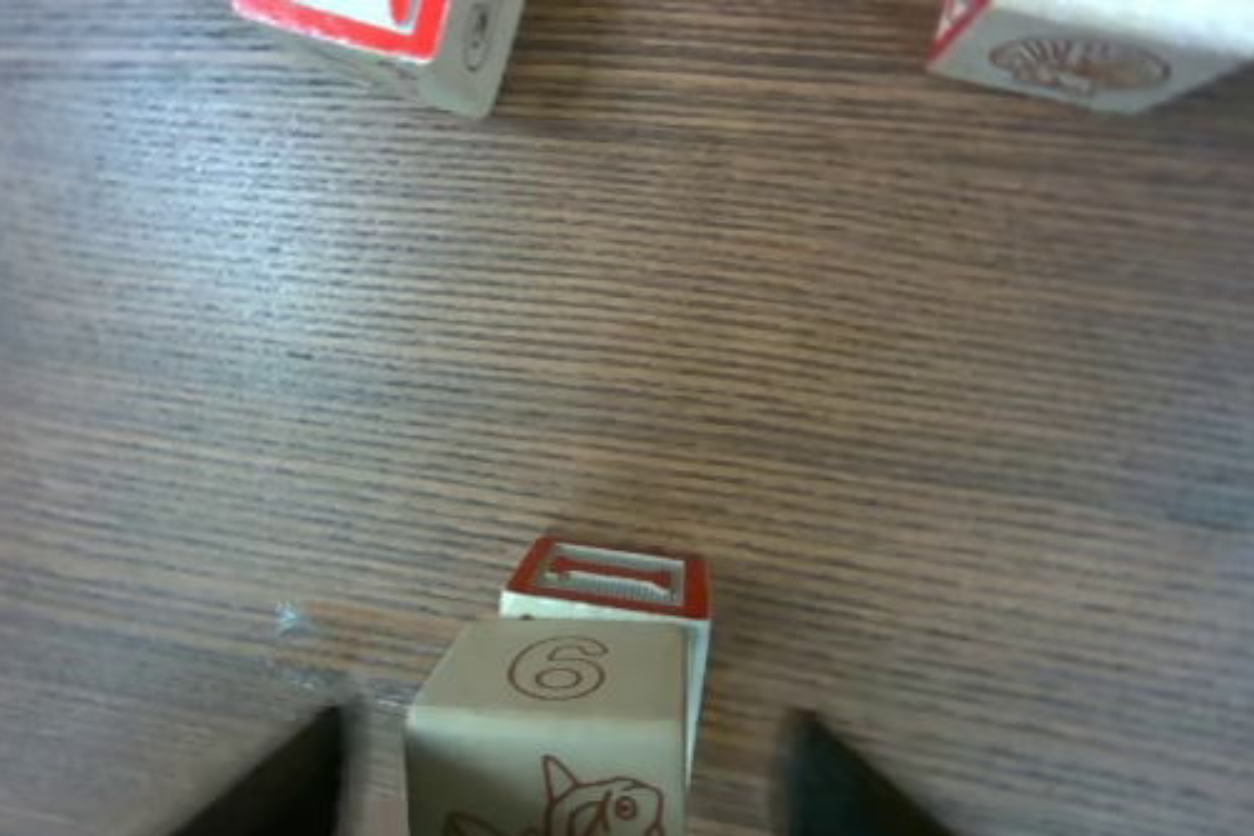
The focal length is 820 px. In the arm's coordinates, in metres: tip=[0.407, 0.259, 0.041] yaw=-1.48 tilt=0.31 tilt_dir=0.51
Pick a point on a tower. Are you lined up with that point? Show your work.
Tower: pixel (554, 734)
Going straight down, the gripper lands at: (566, 746)
Error right in the image: about -0.001 m
Error up in the image: about 0.005 m
Image right, in the arm's axes = (cos(yaw), sin(yaw)) = (cos(-1.48), sin(-1.48)) = (0.091, -0.996)
Image up, in the arm's axes = (-sin(yaw), cos(yaw)) = (0.996, 0.091)
Move = error right * image right + error up * image up = -0.001 * (0.091, -0.996) + 0.005 * (0.996, 0.091) = (0.005, 0.001) m
Target = tip + move = (0.407, 0.259) + (0.005, 0.001) = (0.412, 0.260) m
Distance to move = sqrt(0.005^2 + 0.001^2) = 0.005 m
Lined up (within 0.02 m)? 0.005 < 0.02, so yes
